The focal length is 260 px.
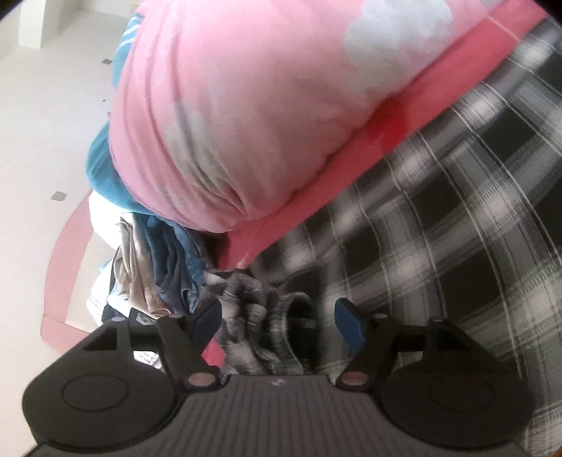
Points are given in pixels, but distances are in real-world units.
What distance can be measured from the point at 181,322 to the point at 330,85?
7.33 inches

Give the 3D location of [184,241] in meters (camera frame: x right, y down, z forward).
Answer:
(-0.167, -0.002, 0.455)

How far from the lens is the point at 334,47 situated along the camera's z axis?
0.146 metres

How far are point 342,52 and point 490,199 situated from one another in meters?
0.136

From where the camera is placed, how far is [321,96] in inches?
7.17

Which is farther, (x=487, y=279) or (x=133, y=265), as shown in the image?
(x=133, y=265)

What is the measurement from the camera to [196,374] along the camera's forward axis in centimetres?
6.1

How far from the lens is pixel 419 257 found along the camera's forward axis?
0.441 ft

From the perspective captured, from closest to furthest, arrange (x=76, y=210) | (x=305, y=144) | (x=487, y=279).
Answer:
(x=487, y=279) < (x=305, y=144) < (x=76, y=210)

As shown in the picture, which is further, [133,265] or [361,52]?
[133,265]

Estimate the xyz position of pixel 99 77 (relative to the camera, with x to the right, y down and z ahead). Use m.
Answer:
(-1.220, -1.132, 1.241)

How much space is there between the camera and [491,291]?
0.089m

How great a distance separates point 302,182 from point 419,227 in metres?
0.163

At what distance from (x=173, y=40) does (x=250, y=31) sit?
0.098 m

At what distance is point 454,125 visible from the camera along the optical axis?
127 millimetres

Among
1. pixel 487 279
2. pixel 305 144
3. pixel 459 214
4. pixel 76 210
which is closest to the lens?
pixel 487 279

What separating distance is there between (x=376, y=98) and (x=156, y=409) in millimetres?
236

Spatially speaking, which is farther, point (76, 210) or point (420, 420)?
point (76, 210)

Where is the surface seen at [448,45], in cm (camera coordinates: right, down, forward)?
(13.8, -15.9, 13.4)

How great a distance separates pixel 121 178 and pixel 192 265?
0.625 ft

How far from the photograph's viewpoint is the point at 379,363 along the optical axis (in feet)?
0.215

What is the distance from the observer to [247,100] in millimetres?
194

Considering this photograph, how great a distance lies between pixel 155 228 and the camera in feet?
1.590
